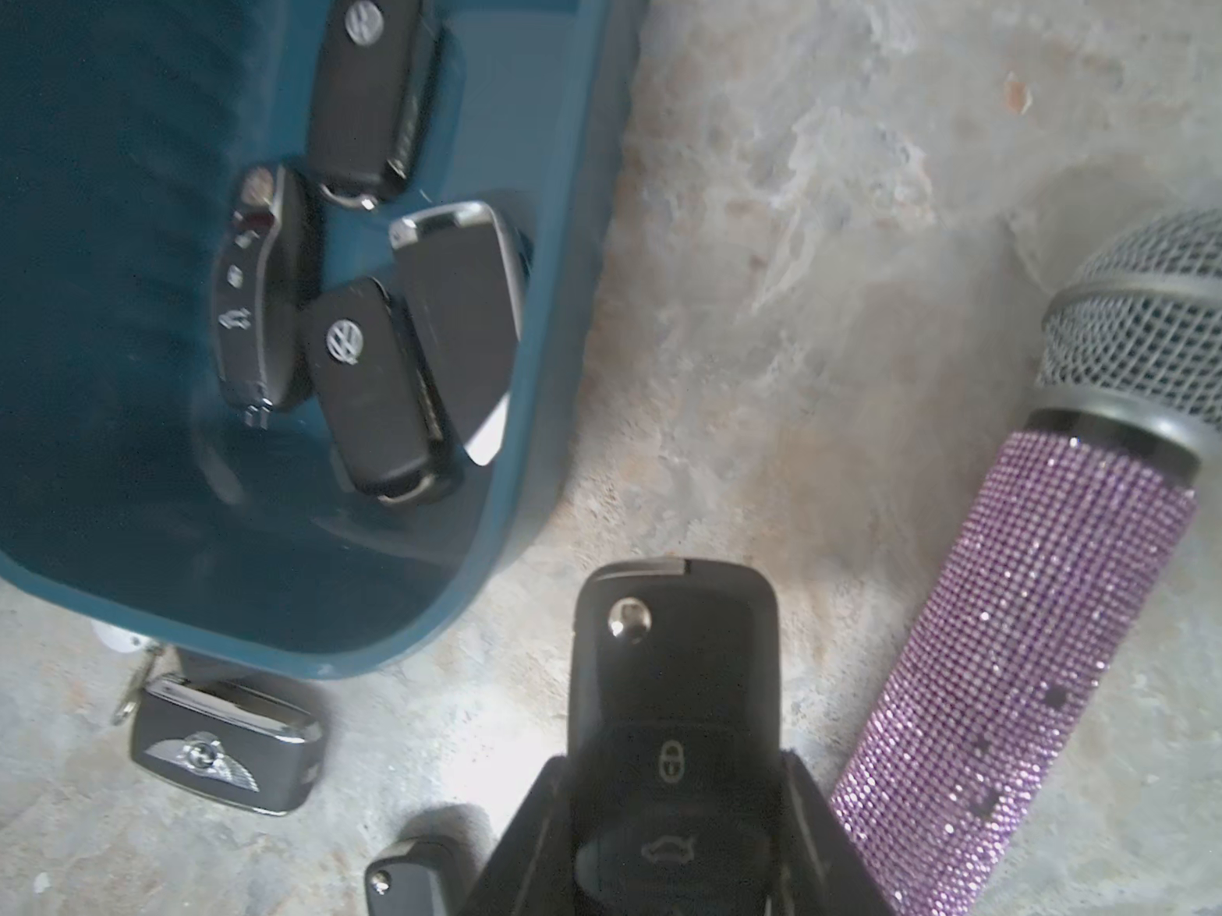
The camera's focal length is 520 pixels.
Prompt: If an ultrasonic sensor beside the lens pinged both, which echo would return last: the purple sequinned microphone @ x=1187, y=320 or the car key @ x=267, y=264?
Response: the car key

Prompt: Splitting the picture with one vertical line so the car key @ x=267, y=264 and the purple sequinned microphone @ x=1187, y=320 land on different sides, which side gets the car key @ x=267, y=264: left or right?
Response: left

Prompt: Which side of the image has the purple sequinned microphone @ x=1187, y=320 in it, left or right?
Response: right

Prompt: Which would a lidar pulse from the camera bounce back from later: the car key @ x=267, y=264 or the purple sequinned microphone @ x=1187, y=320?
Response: the car key

